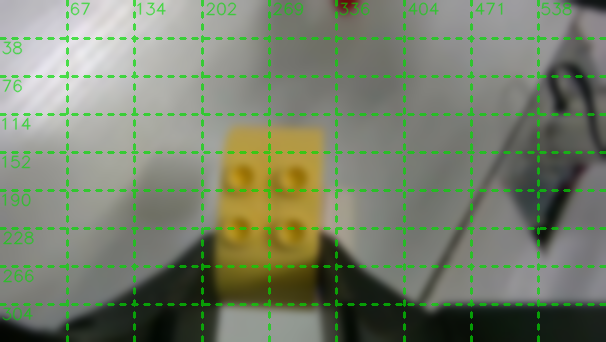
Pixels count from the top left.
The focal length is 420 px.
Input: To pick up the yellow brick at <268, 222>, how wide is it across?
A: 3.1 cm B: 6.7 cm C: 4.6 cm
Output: A
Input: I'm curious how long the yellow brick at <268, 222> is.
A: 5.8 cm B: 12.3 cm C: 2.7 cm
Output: A
